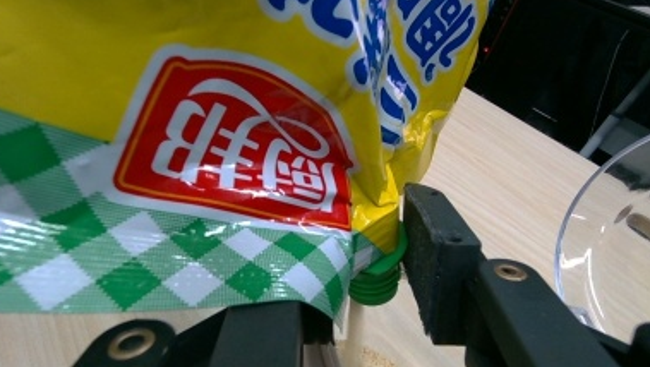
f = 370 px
i need the depth for the foil at (230, 114)
I need it in inches. Leave out the unit.
Answer: 2.7
I'm wondering how far the point at (129, 237) is from the foil at (230, 114). I need it in inches. Leave out the unit.
Answer: 1.1
How far off is the point at (343, 93) from whoever took this picture (inches)? Leave out the unit.
Answer: 3.0
From this vantage point, how far off is the point at (156, 174) (inches)? Leave out the unit.
Answer: 2.6
